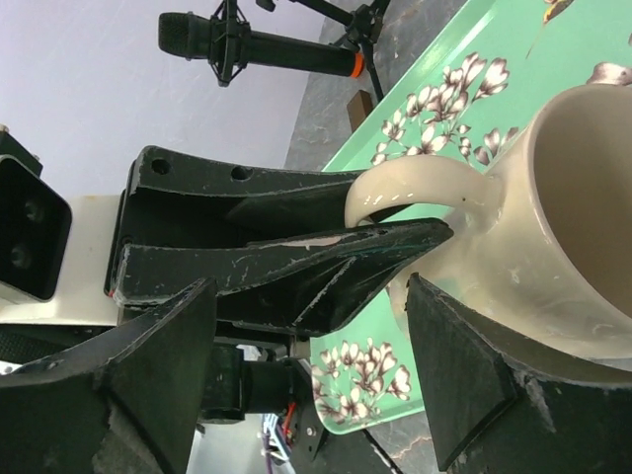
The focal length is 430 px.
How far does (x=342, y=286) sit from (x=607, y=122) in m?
0.115

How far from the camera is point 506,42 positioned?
346mm

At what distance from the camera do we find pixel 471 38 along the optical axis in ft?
1.249

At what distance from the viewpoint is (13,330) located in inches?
7.92

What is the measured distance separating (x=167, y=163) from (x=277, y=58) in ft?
1.200

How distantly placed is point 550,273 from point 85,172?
0.684 m

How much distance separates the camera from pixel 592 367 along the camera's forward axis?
73 mm

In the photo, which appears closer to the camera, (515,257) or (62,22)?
(515,257)

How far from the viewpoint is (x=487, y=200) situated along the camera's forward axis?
13.3 cm

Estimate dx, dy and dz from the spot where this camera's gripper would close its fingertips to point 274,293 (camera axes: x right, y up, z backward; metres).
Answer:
(-0.017, -0.007, -0.035)

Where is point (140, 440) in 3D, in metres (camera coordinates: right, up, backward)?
(-0.035, -0.040, -0.084)

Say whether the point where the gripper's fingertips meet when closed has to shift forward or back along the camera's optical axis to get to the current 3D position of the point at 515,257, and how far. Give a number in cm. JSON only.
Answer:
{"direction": "back", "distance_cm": 2.0}

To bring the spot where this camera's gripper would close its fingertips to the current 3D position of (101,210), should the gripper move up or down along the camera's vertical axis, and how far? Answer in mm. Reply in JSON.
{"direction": "up", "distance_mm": 28}

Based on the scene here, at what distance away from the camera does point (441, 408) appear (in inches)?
4.27

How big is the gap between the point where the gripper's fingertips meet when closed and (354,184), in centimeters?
4.1

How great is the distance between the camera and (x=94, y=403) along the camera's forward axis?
0.219 feet

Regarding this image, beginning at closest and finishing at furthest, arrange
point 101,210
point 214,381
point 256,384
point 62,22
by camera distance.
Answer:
point 101,210
point 214,381
point 256,384
point 62,22

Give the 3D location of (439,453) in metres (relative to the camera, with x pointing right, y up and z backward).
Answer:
(0.032, -0.057, -0.111)

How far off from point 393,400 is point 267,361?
7.98 inches

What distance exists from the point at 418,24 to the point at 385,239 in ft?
1.279

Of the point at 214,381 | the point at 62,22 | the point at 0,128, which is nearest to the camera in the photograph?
the point at 0,128

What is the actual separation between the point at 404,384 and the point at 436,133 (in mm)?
229

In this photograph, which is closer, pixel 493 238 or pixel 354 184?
pixel 493 238

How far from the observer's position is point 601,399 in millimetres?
48

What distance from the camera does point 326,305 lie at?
19.0 centimetres

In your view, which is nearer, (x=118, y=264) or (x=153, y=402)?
(x=153, y=402)

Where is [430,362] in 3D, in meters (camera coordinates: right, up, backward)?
(0.032, -0.035, -0.119)
